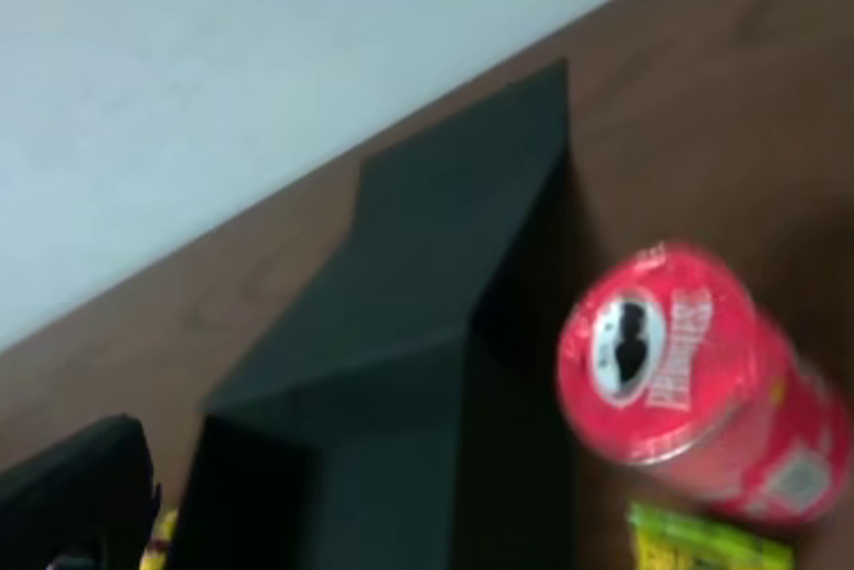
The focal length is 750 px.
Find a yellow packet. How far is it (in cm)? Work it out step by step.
Position in the image: (713, 568)
Opposite edges: (637, 558), (791, 558)
Size in pixels = 791 − 637 = 154 px
True size ≈ 5.2 cm
Depth = focal length × true size ÷ size in pixels = 750 × 5.2 ÷ 154 = 25.3 cm
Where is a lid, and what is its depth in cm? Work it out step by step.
Position in the image: (671, 349)
Opposite edges: (571, 422), (741, 286)
Size in pixels = √((741 − 571)² + (422 − 286)²) = 218 px
True size ≈ 6.9 cm
Depth = focal length × true size ÷ size in pixels = 750 × 6.9 ÷ 218 = 23.7 cm
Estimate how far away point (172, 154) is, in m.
0.691
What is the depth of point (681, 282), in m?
0.240
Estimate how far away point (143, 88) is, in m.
0.624
